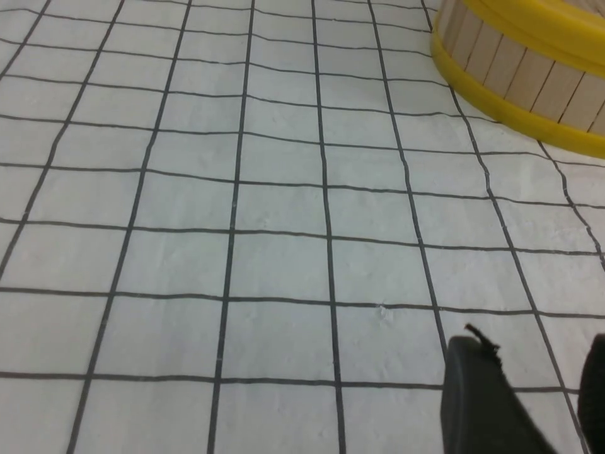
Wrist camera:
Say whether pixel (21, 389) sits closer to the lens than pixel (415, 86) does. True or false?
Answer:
True.
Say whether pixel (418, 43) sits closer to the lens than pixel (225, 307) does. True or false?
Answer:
False.
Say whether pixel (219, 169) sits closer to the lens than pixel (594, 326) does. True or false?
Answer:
False.
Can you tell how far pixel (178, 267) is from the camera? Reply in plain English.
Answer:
The camera is separated from pixel (178, 267) by 25.8 cm.
